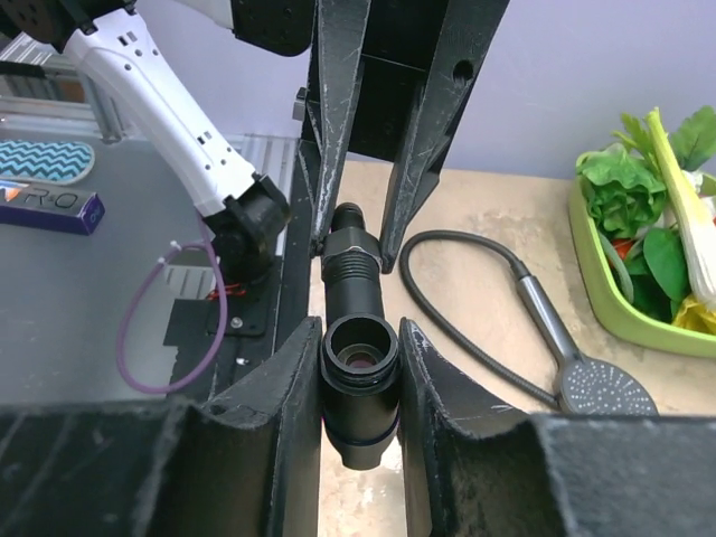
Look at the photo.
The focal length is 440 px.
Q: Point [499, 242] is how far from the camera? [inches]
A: 27.3 inches.
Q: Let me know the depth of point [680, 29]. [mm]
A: 639 millimeters.
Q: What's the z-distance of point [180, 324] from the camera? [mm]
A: 532 millimeters.
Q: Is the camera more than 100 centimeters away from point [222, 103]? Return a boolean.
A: False
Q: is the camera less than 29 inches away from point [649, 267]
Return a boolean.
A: True
